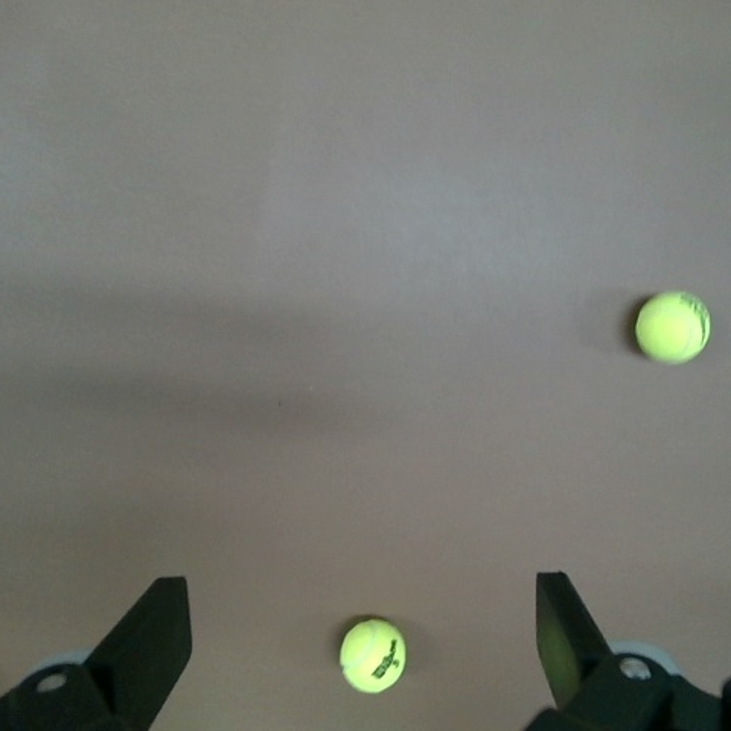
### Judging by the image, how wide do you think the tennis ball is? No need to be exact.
I'd estimate 0.07 m.

